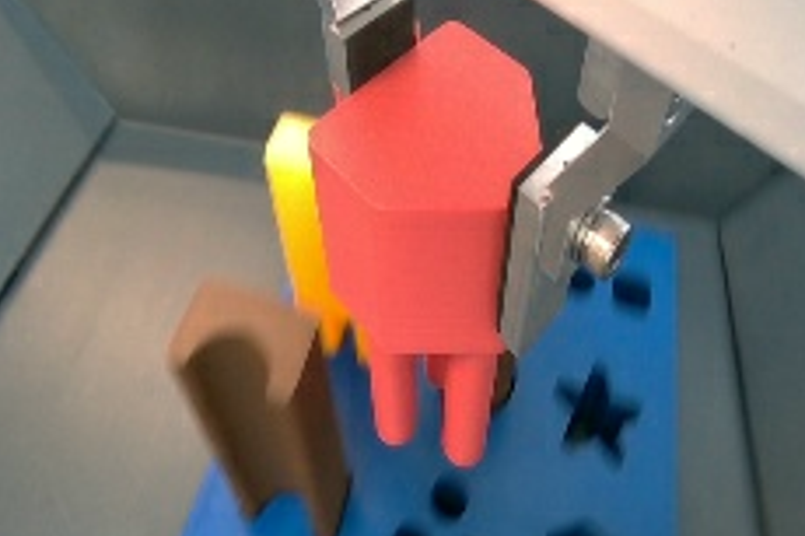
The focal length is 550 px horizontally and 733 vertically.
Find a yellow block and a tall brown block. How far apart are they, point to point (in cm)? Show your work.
Yellow block: at (288, 169), depth ≈ 23.1 cm
Tall brown block: at (253, 369), depth ≈ 20.6 cm
Offset in the image plane ≈ 6.3 cm
Depth offset = 23.1 − 20.6 = 2.5 cm
Distance = √(offset in the image plane² + depth offset²) = √(6.3² + 2.5²) = 6.8 cm
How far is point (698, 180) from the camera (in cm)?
40.7
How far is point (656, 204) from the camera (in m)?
0.425
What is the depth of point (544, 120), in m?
0.408
